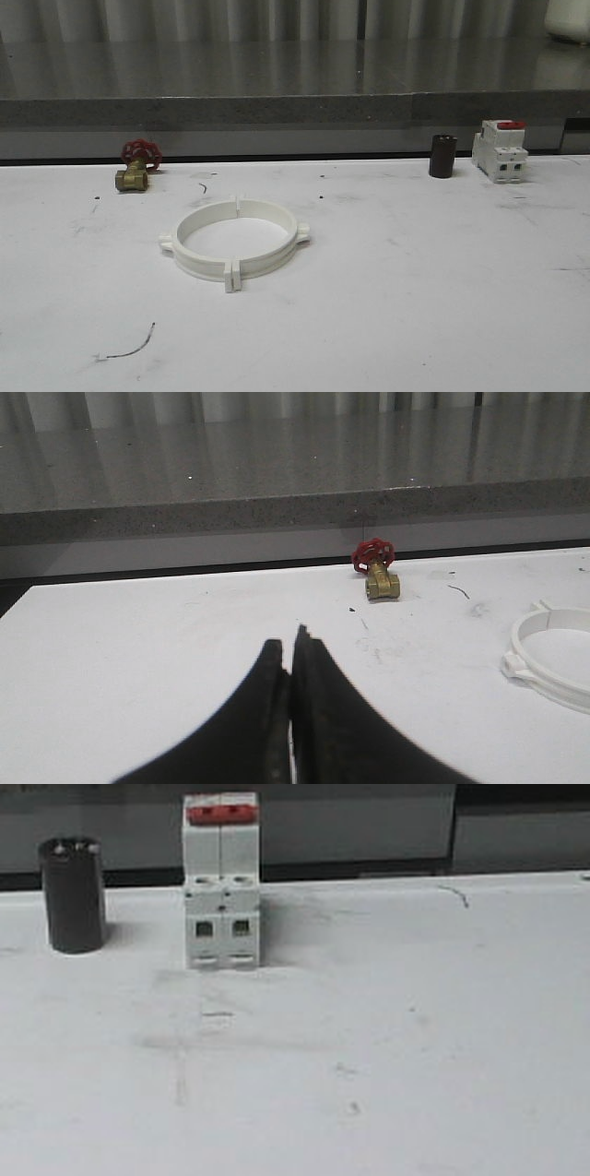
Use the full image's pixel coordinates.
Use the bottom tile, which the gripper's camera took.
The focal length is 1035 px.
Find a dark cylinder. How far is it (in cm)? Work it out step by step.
Pixel: (70, 892)
Edge pixels: (68, 838), (79, 953)
Apparent size = sqrt((79 - 68)^2 + (953 - 838)^2) = 116 px
Actual size: about 5.7 cm
Depth = focal length * actual size / apparent size = 1035 * 5.7 / 116 = 50.9 cm
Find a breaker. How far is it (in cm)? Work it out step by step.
Pixel: (222, 884)
Edge pixels: (184, 881), (260, 881)
Apparent size = 260 - 184 = 76 px
Actual size: about 3.5 cm
Depth = focal length * actual size / apparent size = 1035 * 3.5 / 76 = 47.7 cm
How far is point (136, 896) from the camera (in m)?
0.57
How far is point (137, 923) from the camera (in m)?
0.54
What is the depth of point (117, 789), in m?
0.55
